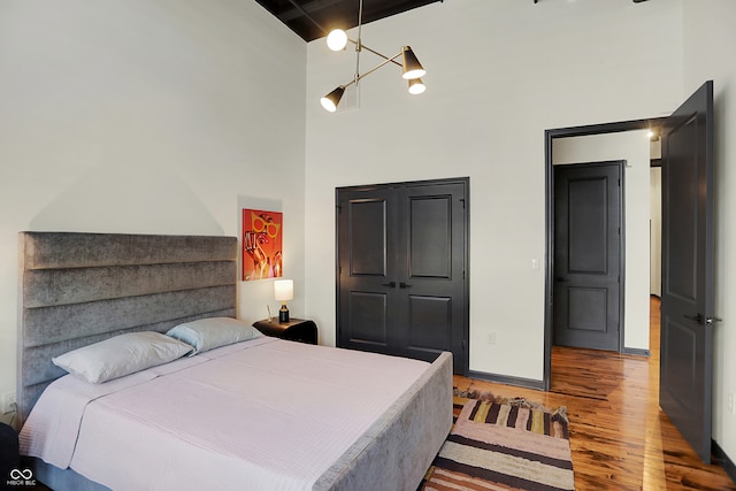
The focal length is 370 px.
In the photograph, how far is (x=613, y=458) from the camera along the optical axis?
90.7 inches

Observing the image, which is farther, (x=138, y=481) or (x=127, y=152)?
(x=127, y=152)

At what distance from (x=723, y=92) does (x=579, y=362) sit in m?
2.96

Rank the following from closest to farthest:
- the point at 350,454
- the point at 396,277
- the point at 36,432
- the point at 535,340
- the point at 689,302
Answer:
the point at 350,454 → the point at 36,432 → the point at 689,302 → the point at 535,340 → the point at 396,277

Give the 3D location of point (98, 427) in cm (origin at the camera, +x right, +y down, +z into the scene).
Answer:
(-130, 88, 178)

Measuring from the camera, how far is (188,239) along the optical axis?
3.02 meters

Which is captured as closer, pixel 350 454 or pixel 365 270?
pixel 350 454

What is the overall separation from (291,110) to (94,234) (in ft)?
8.56

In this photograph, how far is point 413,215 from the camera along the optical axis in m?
4.03

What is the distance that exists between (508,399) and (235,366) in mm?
2273

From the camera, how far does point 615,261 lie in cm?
457

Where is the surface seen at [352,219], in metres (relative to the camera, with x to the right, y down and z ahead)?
(-0.18, -0.31, 4.39)

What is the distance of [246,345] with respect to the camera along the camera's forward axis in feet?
9.62

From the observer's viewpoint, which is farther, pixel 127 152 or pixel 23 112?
pixel 127 152

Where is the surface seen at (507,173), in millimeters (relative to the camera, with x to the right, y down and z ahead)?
(1346, -698, 3555)

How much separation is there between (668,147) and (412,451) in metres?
2.90

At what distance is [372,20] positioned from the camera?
4219mm

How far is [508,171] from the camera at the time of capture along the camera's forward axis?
3549 millimetres

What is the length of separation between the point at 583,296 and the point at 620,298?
39cm

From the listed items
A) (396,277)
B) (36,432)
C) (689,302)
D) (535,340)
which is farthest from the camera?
(396,277)

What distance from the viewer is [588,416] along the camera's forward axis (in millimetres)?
2854

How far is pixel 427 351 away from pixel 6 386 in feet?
10.8

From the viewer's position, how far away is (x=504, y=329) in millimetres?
3596
